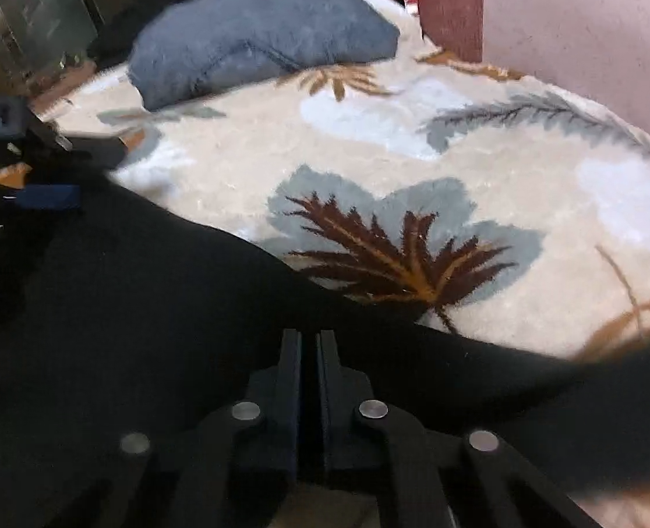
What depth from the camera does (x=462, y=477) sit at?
0.064 meters

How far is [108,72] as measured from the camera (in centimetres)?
40.8

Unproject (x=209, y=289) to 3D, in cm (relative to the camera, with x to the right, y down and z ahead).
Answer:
(-5.3, 1.2, 16.0)

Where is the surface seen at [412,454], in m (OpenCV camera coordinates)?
(0.018, 0.038, 0.063)

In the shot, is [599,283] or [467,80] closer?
[599,283]

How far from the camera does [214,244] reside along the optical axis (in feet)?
0.565

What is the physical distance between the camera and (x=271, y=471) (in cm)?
6.3

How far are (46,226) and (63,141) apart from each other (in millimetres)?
94

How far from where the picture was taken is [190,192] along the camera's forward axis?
216mm

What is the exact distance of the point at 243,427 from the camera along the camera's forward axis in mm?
70

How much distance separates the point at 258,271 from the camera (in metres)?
0.161

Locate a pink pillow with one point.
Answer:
(617, 39)

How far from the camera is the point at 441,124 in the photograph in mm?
230

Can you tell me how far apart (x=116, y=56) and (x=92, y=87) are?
0.244 feet

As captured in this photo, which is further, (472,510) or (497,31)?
(497,31)

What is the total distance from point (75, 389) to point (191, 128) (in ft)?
0.673

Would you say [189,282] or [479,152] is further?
[479,152]

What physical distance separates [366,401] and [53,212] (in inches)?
9.28
